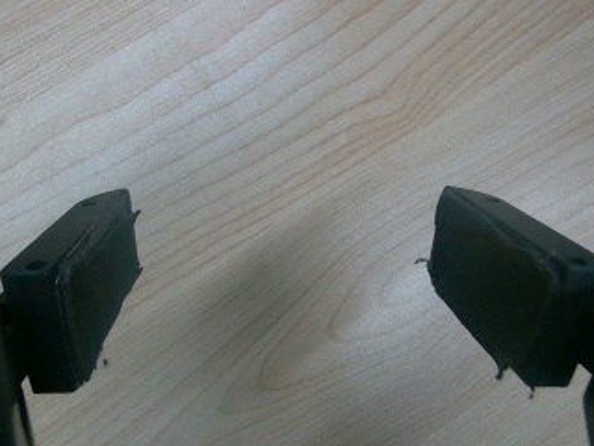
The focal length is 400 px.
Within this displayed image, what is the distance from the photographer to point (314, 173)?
14.9cm

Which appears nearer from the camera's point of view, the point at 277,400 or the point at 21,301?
the point at 21,301

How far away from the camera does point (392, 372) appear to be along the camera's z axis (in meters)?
0.144

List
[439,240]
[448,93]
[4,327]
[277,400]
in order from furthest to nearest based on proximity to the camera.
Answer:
[448,93] → [277,400] → [439,240] → [4,327]

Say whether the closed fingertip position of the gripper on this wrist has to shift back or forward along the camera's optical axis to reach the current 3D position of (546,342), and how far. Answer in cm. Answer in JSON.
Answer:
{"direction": "back", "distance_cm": 3.2}

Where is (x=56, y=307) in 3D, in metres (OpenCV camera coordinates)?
(-0.041, 0.015, 0.065)

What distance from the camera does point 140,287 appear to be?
0.447ft

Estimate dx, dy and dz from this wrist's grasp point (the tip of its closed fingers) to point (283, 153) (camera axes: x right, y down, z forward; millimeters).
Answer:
(0, -21, 40)

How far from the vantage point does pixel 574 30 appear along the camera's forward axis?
16.8cm

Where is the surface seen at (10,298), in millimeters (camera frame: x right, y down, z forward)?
(-49, 13, 64)

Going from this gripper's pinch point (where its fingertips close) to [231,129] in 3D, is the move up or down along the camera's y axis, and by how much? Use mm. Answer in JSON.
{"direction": "up", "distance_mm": 30}

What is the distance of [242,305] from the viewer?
0.140m

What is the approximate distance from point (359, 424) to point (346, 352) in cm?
2.5

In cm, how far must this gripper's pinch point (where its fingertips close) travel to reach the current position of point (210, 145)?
5.1

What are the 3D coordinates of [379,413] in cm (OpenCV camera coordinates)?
(2.8, 6.6, 14.2)

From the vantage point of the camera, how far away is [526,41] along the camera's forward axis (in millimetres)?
165

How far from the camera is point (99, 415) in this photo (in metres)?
0.130

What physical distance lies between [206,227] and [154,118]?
45mm

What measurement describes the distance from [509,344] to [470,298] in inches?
0.53

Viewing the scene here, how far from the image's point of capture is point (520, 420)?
0.148 m

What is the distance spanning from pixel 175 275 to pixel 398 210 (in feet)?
0.274

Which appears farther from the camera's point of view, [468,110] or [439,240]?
[468,110]

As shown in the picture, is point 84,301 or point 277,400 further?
point 277,400

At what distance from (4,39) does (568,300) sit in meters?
0.187

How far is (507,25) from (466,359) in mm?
129

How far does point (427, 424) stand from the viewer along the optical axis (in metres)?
0.144

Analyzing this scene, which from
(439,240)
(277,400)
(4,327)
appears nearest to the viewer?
(4,327)
